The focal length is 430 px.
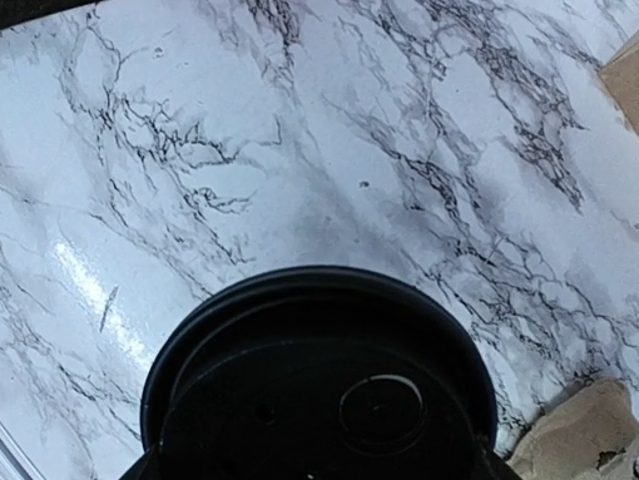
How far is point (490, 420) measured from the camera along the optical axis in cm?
9.1

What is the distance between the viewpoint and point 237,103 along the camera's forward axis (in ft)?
0.757

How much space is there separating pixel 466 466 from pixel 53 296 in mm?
233

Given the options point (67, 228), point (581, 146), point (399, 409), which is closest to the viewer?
point (399, 409)

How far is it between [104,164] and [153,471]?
194 millimetres

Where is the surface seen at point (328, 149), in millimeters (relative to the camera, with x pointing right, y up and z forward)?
(5, 49, 234)

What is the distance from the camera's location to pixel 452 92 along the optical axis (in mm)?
240

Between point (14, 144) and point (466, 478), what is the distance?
0.286m

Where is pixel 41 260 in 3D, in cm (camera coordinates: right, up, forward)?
(-16.4, -1.1, 22.0)

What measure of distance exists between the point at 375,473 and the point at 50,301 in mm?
218

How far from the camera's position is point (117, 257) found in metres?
0.223

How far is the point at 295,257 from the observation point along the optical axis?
0.756 feet

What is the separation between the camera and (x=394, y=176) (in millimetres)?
236

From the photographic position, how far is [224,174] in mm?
229

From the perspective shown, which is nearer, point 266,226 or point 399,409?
point 399,409

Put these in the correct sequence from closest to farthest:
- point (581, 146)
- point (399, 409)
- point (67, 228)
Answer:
point (399, 409)
point (67, 228)
point (581, 146)

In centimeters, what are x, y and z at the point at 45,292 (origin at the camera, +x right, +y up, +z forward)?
(-16.1, -3.0, 21.9)

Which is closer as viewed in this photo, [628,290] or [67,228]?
[67,228]

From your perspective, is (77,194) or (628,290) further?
(628,290)

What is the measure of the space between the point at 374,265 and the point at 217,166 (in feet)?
0.330

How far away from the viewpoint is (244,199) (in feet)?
0.753

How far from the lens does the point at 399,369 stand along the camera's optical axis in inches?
3.10
